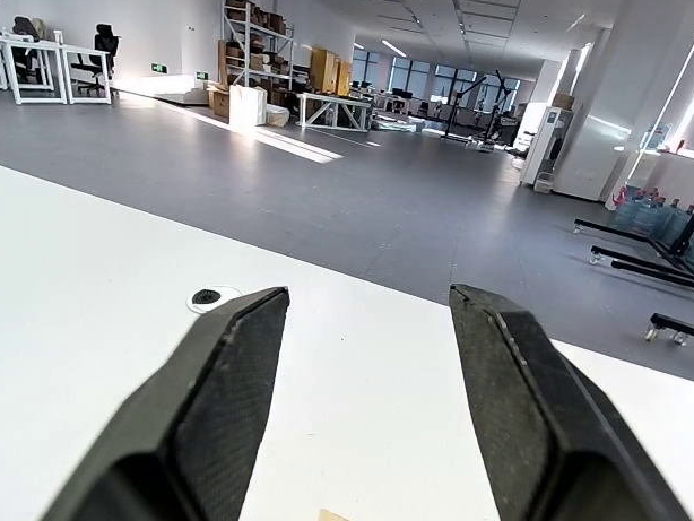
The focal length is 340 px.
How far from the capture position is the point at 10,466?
201 millimetres

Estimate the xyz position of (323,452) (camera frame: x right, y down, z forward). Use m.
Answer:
(-0.016, 0.134, 0.234)

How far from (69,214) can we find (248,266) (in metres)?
0.270

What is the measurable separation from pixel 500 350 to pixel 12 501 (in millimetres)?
269

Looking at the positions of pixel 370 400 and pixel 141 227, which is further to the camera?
pixel 141 227

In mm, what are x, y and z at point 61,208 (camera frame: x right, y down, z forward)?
(-402, -72, 507)

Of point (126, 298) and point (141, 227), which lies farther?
point (141, 227)

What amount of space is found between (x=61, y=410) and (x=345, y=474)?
197mm

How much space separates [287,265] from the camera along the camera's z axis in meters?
0.457

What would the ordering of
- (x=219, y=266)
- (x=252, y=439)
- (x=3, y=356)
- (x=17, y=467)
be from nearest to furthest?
(x=252, y=439)
(x=17, y=467)
(x=3, y=356)
(x=219, y=266)

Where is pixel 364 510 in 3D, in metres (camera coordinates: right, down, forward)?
(0.011, 0.154, 0.204)

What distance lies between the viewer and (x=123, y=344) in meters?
0.301

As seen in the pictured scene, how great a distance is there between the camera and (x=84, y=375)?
0.870 feet

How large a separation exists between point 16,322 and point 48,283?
0.064m

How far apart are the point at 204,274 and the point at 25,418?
0.207 metres

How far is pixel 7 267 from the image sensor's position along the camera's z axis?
37.2 centimetres

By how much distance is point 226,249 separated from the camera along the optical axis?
1.547ft

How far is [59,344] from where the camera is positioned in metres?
0.290

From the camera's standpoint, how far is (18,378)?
0.838ft

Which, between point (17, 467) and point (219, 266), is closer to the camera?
point (17, 467)

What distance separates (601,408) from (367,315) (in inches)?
12.84

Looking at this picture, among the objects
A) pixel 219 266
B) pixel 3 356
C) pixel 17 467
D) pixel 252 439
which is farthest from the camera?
pixel 219 266

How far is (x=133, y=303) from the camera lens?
348 millimetres
